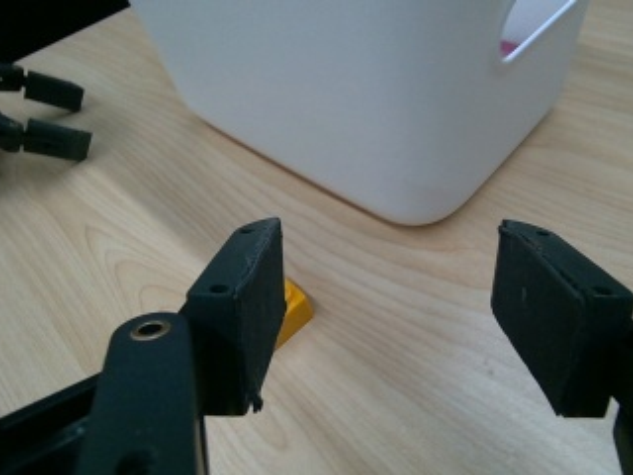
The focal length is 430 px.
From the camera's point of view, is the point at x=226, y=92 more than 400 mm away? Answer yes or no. no
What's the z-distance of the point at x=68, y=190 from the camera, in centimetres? From the lens, the point at x=68, y=190 is about 32.8 cm away.
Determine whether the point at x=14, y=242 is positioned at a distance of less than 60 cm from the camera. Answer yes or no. yes
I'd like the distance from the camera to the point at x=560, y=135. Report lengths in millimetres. The point at x=560, y=135 has a depth from the camera of 260 mm.
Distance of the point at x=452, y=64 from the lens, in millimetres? The distance between the lens and the point at x=452, y=64 is 152 mm.
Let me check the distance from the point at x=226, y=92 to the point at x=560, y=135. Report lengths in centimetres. The real-world distance between the point at x=226, y=92 and the point at x=560, y=135 is approximately 21.0 cm.
